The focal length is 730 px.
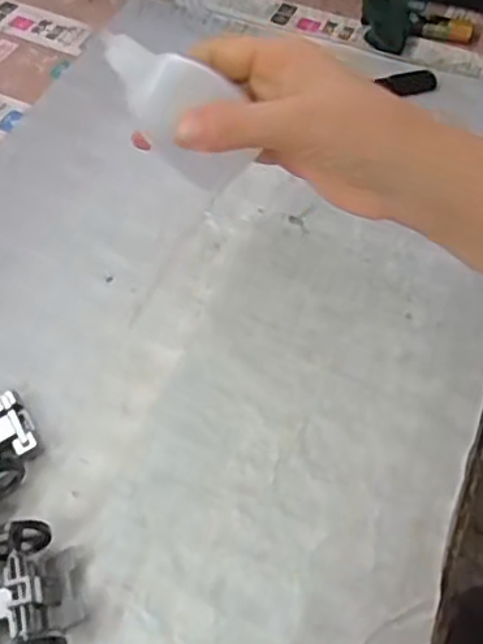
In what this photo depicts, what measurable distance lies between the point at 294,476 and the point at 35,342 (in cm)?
14.0

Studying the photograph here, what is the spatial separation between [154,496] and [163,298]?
0.340 ft

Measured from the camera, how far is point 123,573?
0.305 meters

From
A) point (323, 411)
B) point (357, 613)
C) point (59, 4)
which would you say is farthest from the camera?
point (59, 4)

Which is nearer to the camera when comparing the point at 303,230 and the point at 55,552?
the point at 55,552

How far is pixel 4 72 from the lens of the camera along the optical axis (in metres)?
0.483

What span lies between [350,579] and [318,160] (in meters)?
0.170

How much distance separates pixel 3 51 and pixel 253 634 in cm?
40.5

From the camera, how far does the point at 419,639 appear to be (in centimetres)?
30.0

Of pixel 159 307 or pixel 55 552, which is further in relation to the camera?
pixel 159 307

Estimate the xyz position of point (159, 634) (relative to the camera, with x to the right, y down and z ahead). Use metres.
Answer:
(-0.031, 0.117, 0.293)

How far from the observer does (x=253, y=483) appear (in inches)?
12.93

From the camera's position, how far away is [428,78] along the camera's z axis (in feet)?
1.571

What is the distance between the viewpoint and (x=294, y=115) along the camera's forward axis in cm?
29.7

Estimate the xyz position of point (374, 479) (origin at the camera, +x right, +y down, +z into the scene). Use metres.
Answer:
(0.057, 0.067, 0.332)

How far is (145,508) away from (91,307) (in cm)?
10.8

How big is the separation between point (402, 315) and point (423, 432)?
6.3cm

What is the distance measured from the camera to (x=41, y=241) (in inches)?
15.71

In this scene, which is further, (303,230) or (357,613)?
(303,230)

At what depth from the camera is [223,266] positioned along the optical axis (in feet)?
1.301

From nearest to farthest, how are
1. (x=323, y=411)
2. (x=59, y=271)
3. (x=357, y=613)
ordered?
(x=357, y=613) < (x=323, y=411) < (x=59, y=271)

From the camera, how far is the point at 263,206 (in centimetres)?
42.0

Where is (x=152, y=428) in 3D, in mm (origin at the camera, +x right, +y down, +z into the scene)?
(-40, 48, 340)
